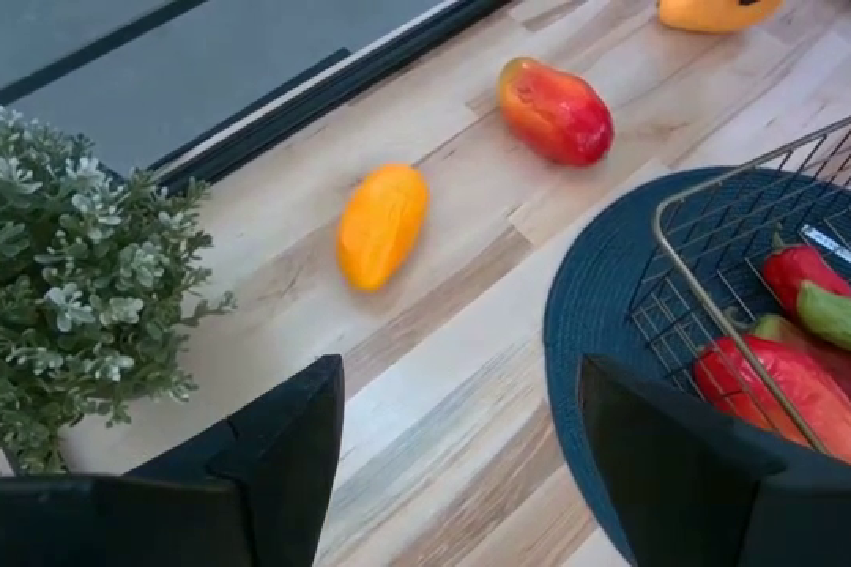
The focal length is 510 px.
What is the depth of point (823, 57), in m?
0.512
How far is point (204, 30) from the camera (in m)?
1.708
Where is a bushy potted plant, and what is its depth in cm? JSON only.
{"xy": [52, 270], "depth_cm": 22.1}
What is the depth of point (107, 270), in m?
0.239
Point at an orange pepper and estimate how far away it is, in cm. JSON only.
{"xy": [385, 210], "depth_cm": 38.2}
